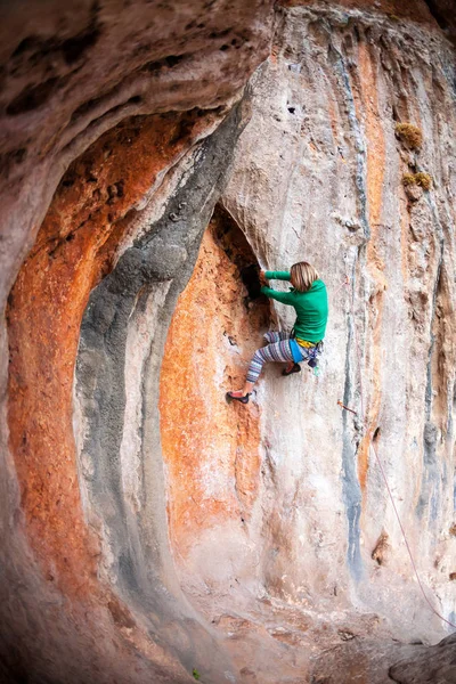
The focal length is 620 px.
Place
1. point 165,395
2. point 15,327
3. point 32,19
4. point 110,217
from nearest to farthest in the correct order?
point 32,19 < point 15,327 < point 110,217 < point 165,395

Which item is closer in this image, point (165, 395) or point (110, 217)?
point (110, 217)

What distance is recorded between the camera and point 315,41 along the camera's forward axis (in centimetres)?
706

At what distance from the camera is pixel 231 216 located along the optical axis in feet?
21.2

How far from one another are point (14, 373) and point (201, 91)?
2.19 metres

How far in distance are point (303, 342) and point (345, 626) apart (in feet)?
9.69

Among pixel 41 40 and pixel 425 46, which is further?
pixel 425 46

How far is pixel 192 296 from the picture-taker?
6402 mm

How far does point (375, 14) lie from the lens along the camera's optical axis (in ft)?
25.5

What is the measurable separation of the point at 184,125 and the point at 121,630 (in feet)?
12.0

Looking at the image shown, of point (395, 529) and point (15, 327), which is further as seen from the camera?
point (395, 529)

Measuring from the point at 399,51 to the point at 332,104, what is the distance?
160 cm

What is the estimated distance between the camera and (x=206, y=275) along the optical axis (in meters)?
6.56

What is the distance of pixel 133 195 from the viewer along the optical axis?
15.2ft

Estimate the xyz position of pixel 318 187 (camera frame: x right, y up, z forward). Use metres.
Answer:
(1.03, 1.75, 7.01)

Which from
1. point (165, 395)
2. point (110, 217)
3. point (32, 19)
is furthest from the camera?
point (165, 395)

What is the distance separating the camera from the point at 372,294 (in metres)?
7.77

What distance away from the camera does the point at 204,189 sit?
5.15 metres

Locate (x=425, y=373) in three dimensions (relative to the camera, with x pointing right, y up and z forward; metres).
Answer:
(2.81, -0.45, 8.80)

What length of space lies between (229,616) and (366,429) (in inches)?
123

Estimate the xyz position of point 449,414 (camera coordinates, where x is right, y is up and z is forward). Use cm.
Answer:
(331, -108, 923)

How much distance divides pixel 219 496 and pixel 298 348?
1.85 metres

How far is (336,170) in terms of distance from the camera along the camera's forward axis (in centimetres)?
715
